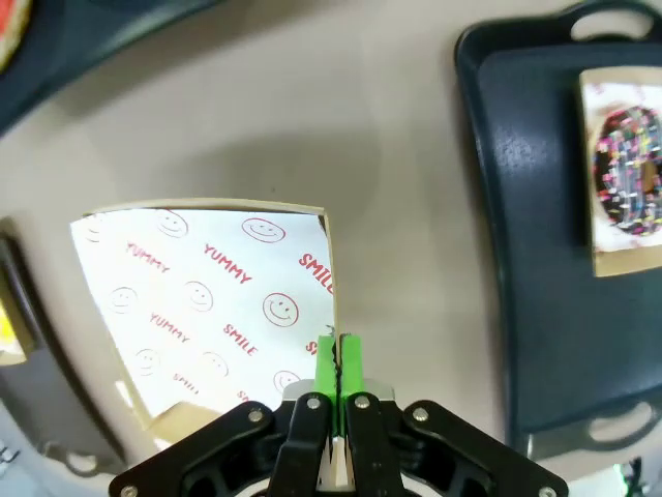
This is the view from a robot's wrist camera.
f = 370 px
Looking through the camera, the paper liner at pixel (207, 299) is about 16 cm away.
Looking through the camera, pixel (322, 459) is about 8 cm away.
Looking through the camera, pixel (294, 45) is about 24 cm away.
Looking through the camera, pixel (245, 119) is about 26 cm away.
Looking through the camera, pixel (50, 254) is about 33 cm away.
